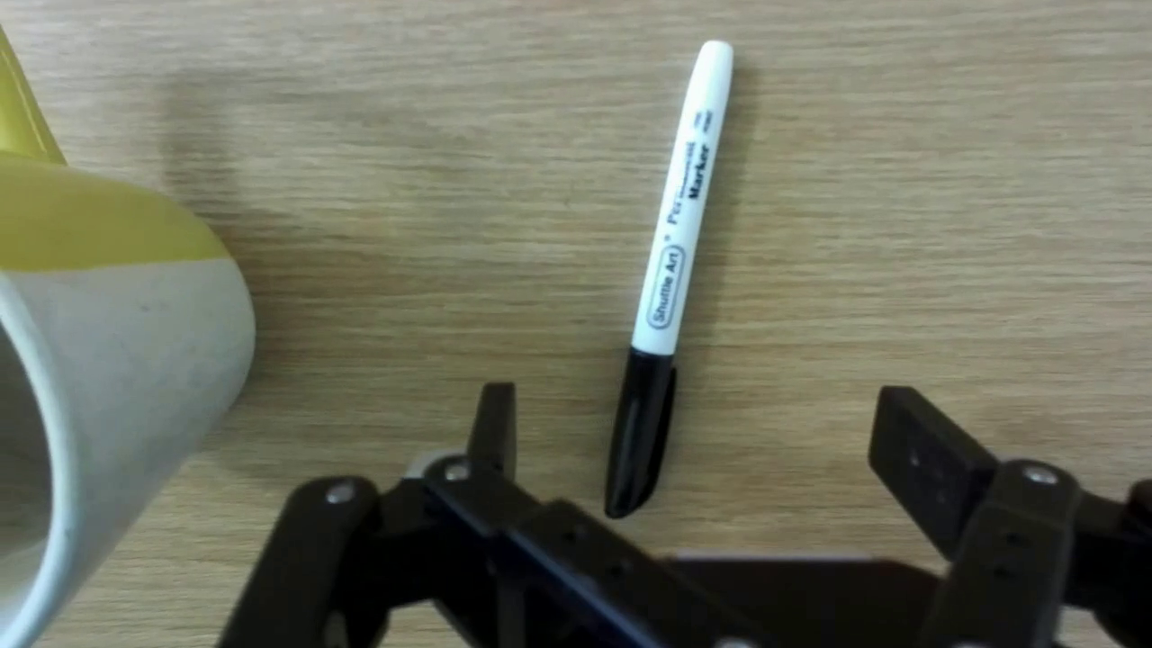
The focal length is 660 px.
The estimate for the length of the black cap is 5.0 cm.
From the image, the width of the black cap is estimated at 1.6 cm.
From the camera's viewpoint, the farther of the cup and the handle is the handle.
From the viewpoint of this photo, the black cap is 18.5 cm away.
